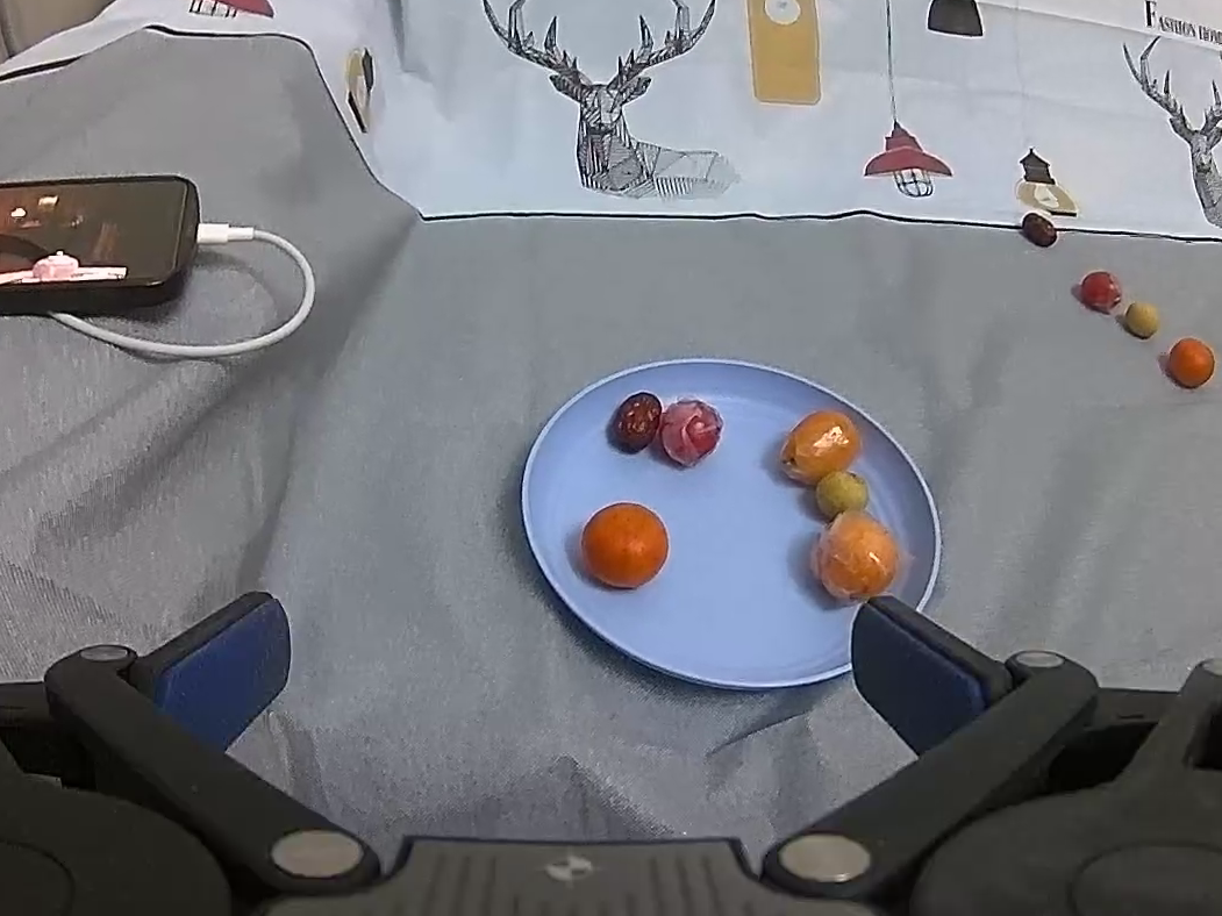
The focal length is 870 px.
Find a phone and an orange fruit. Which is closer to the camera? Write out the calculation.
Phone: at (61, 244), depth ≈ 28.5 cm
Orange fruit: at (622, 543), depth ≈ 37.6 cm
Compare the depths: 28.5 < 37.6
Closer: phone
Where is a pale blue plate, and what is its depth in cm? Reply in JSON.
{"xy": [738, 612], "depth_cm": 38.2}
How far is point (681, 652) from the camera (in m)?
0.36
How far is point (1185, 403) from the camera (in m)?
0.50
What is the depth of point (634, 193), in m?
0.65
